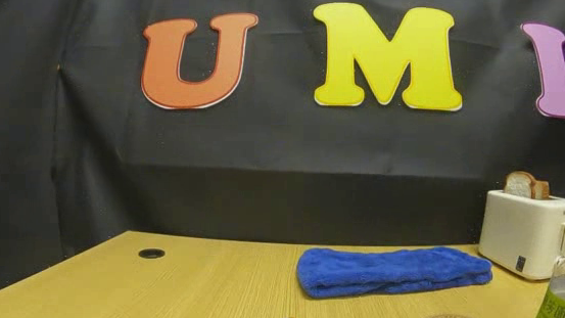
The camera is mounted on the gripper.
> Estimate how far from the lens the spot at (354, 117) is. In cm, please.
68.8 cm from the camera.
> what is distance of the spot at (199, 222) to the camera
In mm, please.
I'd say 735 mm.
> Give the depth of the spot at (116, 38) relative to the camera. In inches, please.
30.5 in or so.
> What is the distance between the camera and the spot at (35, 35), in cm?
That's 65.1 cm.
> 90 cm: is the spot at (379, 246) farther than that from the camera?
No
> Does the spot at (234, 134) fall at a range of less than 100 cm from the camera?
Yes
